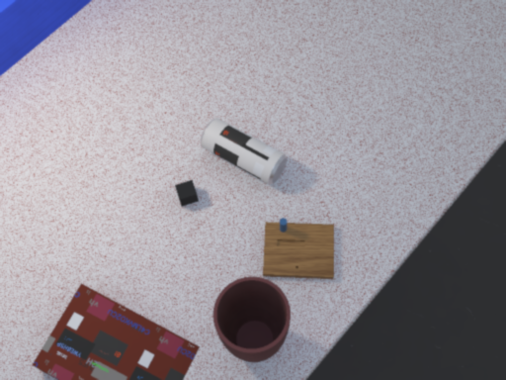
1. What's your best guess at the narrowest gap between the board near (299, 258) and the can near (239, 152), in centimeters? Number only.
6
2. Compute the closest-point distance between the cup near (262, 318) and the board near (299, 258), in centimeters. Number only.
6
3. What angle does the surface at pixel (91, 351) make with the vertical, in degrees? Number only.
76
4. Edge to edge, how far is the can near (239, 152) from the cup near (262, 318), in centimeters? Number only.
20
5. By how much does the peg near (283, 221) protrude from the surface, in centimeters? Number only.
3
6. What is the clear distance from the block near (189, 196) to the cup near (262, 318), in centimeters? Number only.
19
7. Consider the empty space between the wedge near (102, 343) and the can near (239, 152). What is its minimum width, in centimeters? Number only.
27
